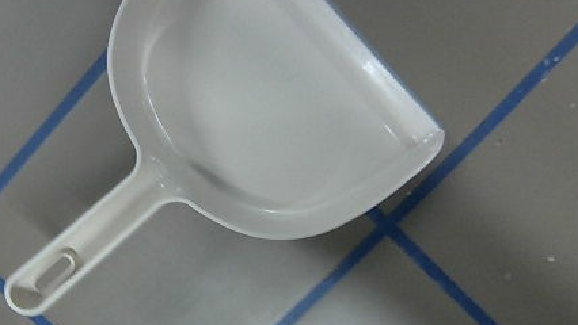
Question: Longest visible extent of the dustpan handle at pixel (40,282)? Use centimetres.
Answer: 14.1

Question: Before I do anything, I need to know how wide the dustpan handle at pixel (40,282) is. Use centimetres.
Answer: 3.0

